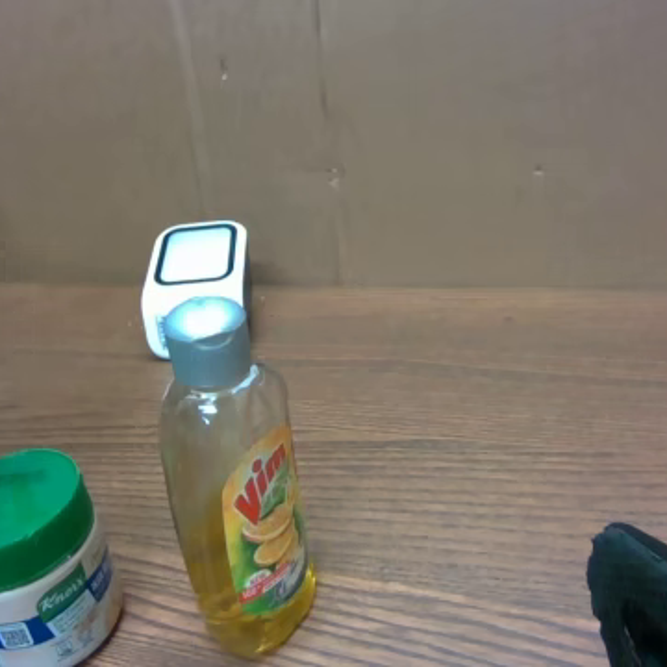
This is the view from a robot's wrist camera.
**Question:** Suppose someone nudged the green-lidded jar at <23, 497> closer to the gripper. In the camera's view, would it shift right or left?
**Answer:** right

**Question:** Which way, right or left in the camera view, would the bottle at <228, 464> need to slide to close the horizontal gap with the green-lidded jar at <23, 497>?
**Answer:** left

